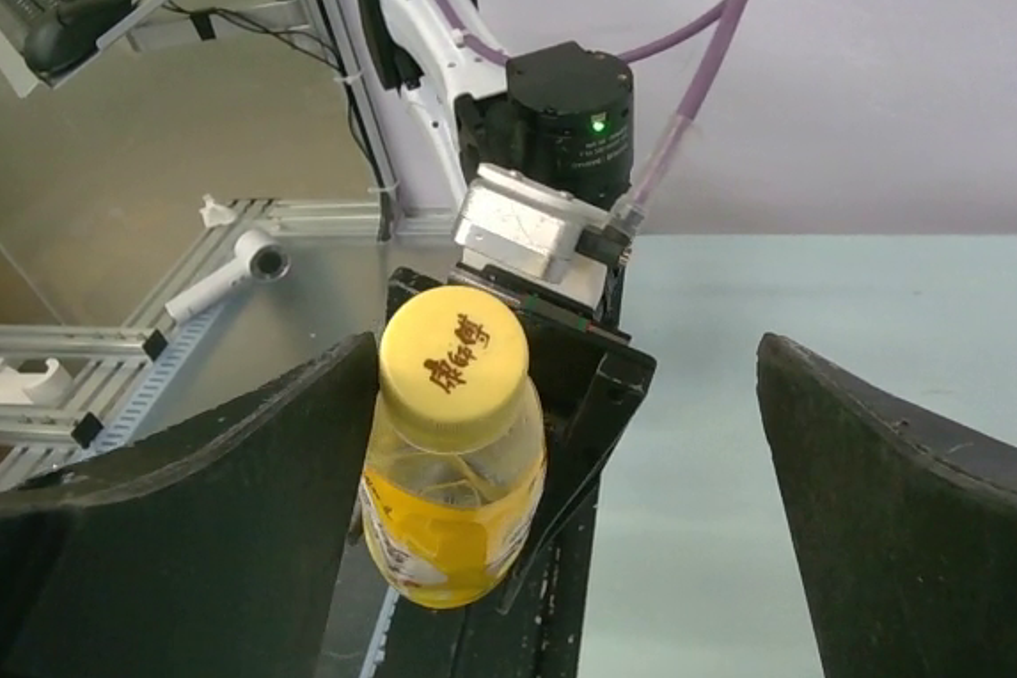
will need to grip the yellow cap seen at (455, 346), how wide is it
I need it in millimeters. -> 29 mm
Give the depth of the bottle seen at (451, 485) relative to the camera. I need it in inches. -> 6.4 in
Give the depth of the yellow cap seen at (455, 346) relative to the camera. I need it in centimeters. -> 14.1 cm
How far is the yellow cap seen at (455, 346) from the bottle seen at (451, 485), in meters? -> 0.042 m
